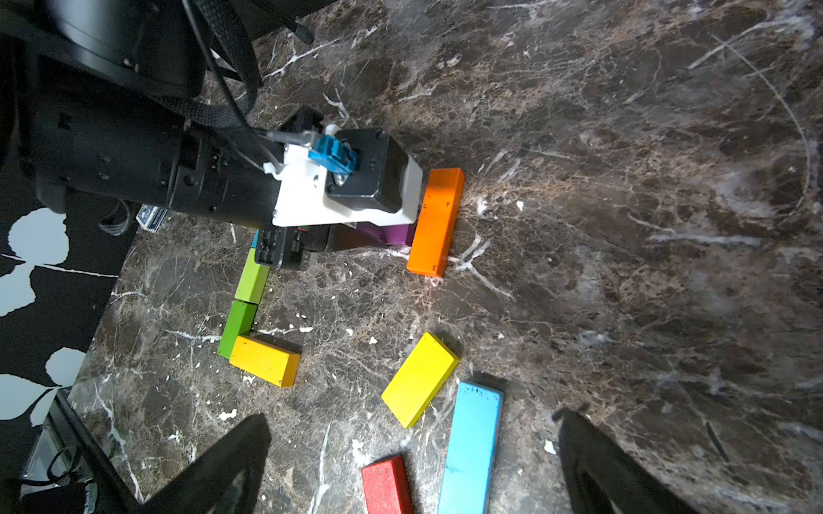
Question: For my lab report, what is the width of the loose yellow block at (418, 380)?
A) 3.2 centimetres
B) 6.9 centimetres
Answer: A

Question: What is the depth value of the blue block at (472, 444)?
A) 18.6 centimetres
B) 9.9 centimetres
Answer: A

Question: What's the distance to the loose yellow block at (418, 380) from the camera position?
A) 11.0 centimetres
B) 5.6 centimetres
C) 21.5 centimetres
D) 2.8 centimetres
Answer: C

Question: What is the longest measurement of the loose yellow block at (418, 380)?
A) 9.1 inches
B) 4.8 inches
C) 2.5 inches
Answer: C

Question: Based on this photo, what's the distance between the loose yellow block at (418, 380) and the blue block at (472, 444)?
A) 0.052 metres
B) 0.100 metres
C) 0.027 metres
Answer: A

